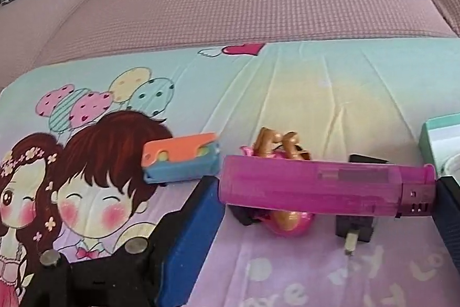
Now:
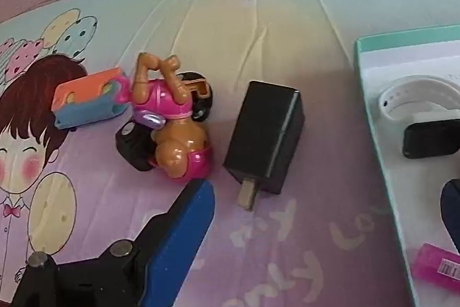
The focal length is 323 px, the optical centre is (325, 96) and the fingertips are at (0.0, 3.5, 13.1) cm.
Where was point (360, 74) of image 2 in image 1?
[431, 148]
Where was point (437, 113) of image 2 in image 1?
out of view
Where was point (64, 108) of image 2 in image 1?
[157, 165]
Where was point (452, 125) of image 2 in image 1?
out of view
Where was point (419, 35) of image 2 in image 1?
out of view
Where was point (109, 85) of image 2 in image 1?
[205, 148]
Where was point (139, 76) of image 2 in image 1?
[264, 148]
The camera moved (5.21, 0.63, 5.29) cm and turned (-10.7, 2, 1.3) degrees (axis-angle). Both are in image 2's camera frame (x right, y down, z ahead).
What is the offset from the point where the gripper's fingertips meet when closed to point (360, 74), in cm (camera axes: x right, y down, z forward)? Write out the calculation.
Match in image 1: (431, 148)
Lens distortion: too large to triangulate
Depth by eye ≈ 18.7 cm
Right of the camera = (x − centre x) × depth / focal length = (360 − 325) × 18.7 / 323 = 2.0 cm
Down from the camera = (y − centre y) × depth / focal length = (74 − 96) × 18.7 / 323 = -1.3 cm
From the fingertips = (right, down, depth) − fingertips = (2.0, -1.3, 18.7) − (0.0, 3.5, 13.1) = (2.0, -4.8, 5.6) cm
Between the fingers? no
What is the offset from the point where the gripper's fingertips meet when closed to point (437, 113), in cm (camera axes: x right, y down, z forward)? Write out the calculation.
Match in image 1: out of view, so can't triangulate
Depth by eye ≈ 16.4 cm
Right of the camera ≈ 5.9 cm
Down from the camera ≈ 0.9 cm
From the fingertips = (right, down, depth) − fingertips = (5.9, 0.9, 16.4) − (0.0, 3.5, 13.1) = (5.9, -2.6, 3.3) cm
Between the fingers? no
